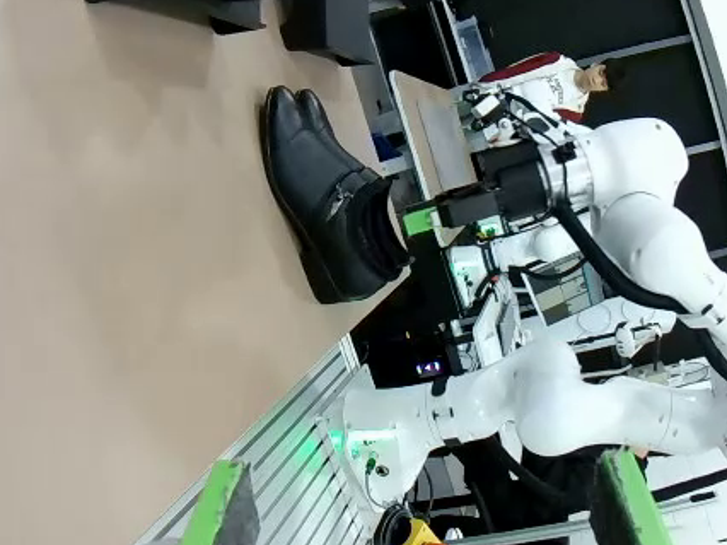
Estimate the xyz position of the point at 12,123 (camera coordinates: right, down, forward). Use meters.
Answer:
(-0.237, -0.100, 0.362)

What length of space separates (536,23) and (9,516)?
4697 mm

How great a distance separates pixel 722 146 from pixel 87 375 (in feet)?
14.981

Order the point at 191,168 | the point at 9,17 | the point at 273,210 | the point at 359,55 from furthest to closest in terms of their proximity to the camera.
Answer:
the point at 359,55, the point at 273,210, the point at 191,168, the point at 9,17

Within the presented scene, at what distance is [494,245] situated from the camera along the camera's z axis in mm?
2111

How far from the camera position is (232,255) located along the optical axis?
1.941 feet

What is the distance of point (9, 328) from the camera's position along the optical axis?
0.330 metres

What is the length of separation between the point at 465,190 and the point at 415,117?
1.464m

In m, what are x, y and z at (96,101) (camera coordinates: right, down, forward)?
(-0.214, -0.136, 0.450)

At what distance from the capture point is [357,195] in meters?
0.705

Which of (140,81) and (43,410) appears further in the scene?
(140,81)

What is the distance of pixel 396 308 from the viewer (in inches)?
84.14

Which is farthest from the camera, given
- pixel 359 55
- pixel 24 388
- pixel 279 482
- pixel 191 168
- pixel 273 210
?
pixel 359 55

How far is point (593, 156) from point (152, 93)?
47.3 centimetres

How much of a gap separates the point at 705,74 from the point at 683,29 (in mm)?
371

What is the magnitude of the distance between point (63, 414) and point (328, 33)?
654 mm

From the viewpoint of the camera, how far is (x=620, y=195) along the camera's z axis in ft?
2.172

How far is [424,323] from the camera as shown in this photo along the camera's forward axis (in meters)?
2.093

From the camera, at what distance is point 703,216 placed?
4132 mm

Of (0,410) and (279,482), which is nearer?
(0,410)

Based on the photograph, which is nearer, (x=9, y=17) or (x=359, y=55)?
(x=9, y=17)

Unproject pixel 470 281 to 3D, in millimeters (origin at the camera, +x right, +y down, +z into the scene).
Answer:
(366, 29, 2112)

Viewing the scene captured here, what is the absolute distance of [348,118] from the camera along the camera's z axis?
1028 millimetres
